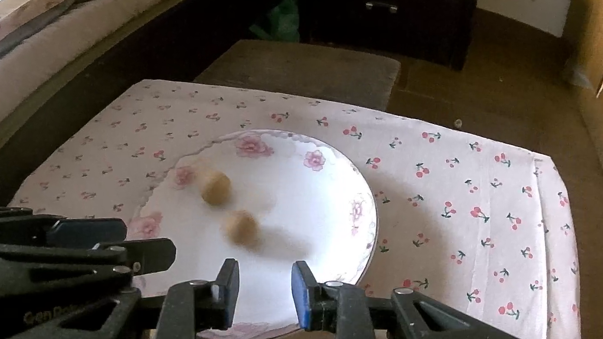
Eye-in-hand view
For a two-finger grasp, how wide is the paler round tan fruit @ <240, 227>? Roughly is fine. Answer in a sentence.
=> The span of the paler round tan fruit @ <240, 227> from edge to edge is 0.03 metres.
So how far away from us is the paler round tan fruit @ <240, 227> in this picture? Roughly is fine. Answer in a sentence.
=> Measured from the camera, the paler round tan fruit @ <240, 227> is 0.24 metres away.
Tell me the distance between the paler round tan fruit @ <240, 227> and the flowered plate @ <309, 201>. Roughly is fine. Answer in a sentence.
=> The real-world distance between the paler round tan fruit @ <240, 227> and the flowered plate @ <309, 201> is approximately 0.06 metres.
